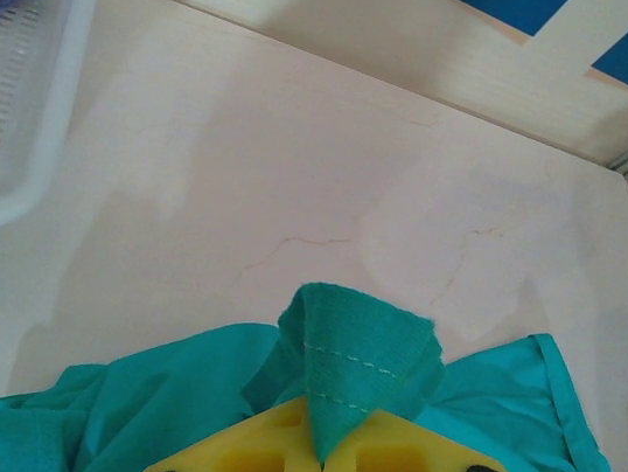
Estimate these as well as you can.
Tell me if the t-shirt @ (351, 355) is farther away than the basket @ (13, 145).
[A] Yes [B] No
B
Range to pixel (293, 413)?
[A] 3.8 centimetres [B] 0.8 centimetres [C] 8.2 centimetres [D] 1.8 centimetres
C
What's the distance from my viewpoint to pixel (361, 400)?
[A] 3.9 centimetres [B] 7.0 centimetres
B
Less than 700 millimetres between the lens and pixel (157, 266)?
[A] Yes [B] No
A
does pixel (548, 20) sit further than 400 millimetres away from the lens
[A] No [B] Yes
B
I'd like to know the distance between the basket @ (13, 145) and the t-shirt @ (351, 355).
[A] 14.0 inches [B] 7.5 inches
A
